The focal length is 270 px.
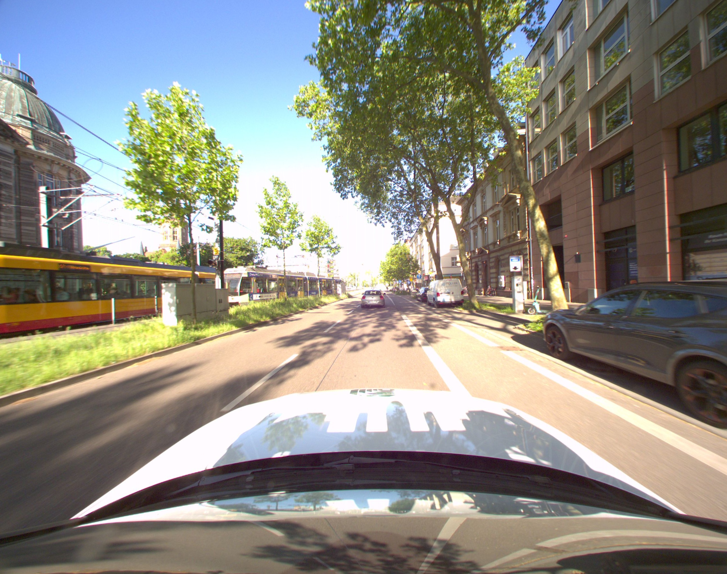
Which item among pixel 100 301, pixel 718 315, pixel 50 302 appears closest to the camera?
pixel 718 315

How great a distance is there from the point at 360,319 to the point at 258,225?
34.0 feet

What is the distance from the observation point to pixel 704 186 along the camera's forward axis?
398 inches

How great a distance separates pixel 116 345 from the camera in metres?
6.12

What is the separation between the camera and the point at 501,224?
26792 mm

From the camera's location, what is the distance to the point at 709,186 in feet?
32.5

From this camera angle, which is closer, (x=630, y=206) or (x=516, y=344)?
(x=516, y=344)

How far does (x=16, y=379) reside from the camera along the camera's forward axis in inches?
169

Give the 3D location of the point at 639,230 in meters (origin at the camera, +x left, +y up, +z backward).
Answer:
(-12.20, 2.44, -12.24)

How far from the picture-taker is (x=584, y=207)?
51.3 ft

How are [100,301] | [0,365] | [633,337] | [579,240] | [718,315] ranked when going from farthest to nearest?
[579,240] → [100,301] → [0,365] → [633,337] → [718,315]

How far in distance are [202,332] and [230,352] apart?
2702 mm

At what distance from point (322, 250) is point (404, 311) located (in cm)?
1464

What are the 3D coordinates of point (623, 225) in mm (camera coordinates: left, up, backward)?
(-12664, 2951, -13524)

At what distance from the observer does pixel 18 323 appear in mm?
9883

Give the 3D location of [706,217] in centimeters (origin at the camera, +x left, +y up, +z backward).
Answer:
(-1216, 239, -978)

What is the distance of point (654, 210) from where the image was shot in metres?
11.6

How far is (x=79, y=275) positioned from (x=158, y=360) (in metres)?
10.8

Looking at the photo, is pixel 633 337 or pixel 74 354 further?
pixel 74 354

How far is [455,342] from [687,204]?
11642 mm

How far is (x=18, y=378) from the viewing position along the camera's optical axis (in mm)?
4357

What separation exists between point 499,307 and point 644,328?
12.0 m

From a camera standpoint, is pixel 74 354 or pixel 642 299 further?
pixel 74 354
